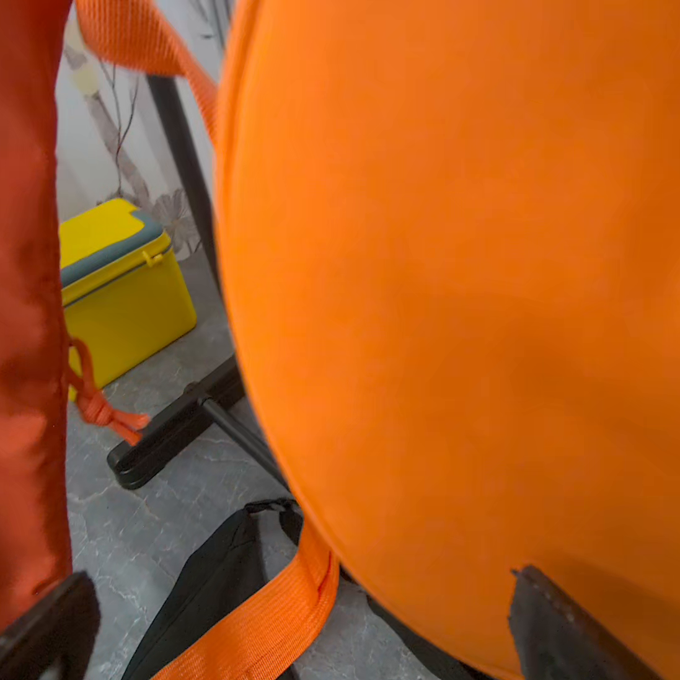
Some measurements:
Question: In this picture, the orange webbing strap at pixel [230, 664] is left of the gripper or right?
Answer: Left.

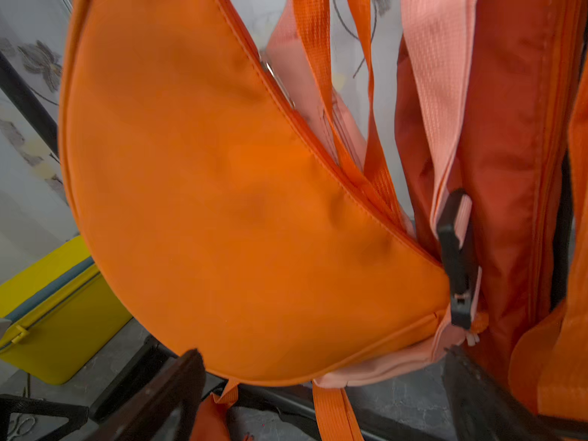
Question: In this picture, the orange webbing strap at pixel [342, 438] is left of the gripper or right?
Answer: Right.

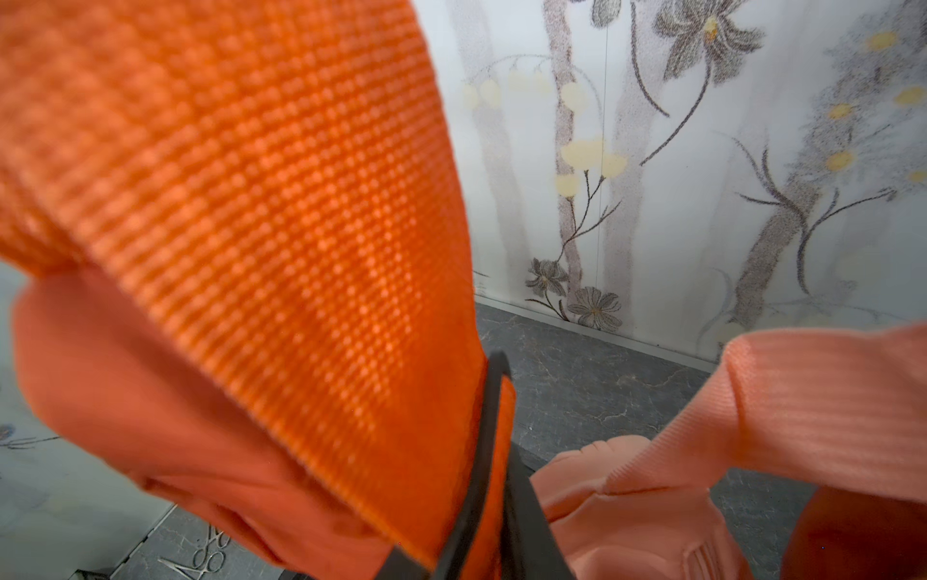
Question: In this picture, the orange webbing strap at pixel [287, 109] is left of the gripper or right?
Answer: Left.

